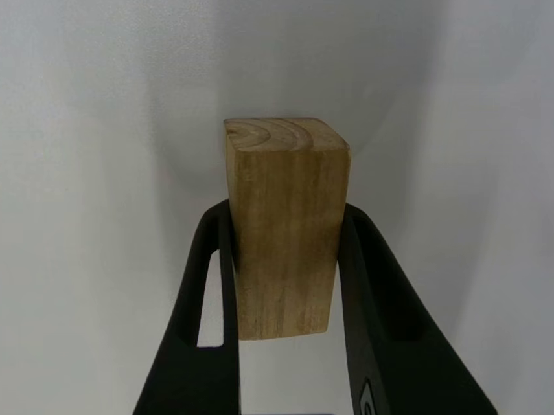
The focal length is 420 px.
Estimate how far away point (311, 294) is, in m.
0.116
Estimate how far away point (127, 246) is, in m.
0.146
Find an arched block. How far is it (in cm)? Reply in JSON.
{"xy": [286, 228], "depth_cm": 10.4}
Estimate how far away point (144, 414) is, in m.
0.065
